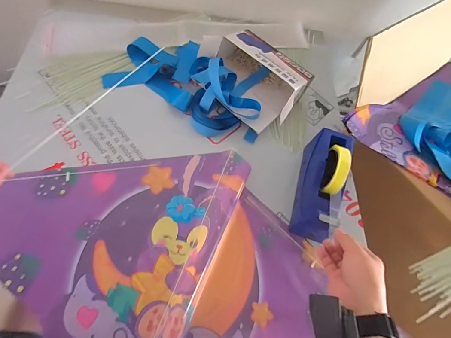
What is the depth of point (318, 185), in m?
0.559
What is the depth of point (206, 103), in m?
0.705
